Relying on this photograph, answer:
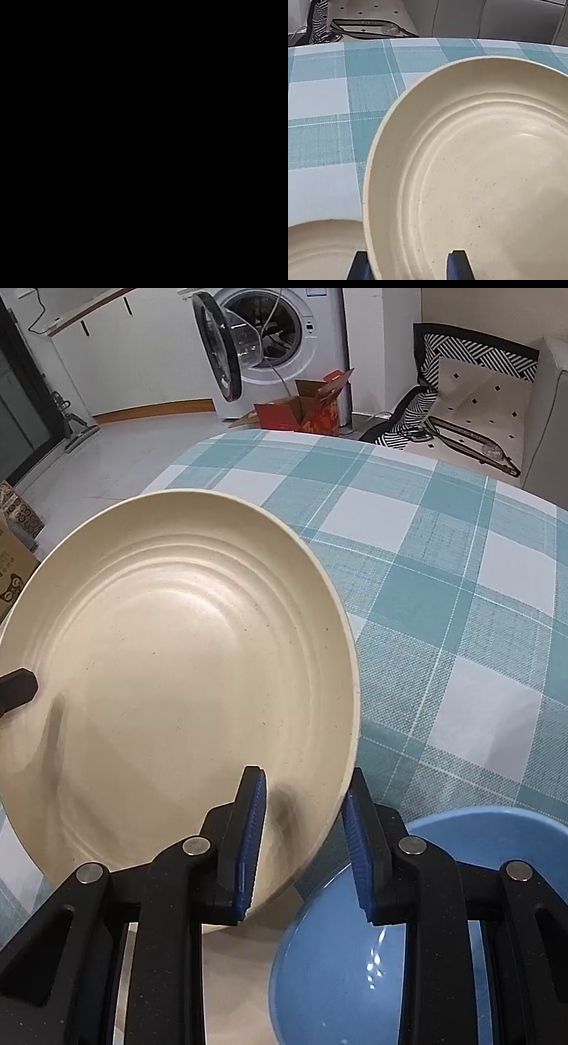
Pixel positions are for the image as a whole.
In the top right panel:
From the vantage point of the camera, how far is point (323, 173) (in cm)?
28.9

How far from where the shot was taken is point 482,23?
116.4 cm

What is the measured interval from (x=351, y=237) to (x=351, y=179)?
0.072 metres

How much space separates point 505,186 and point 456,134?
4.0 centimetres

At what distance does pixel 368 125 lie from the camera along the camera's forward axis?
0.342 meters

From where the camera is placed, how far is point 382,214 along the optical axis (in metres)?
0.133

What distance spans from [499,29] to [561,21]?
0.883 feet

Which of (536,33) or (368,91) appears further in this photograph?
(536,33)

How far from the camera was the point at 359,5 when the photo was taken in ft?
5.498

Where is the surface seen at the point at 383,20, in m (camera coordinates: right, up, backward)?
(-0.221, 0.628, -1.540)

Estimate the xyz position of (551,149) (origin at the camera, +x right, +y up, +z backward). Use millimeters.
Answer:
(80, -5, -192)

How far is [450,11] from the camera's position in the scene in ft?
3.631

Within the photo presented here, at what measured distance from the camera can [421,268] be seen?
0.135m

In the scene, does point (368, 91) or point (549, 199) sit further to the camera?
point (368, 91)

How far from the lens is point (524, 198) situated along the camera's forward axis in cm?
17.1

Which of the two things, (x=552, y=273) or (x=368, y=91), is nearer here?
(x=552, y=273)

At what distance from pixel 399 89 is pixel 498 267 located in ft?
0.946
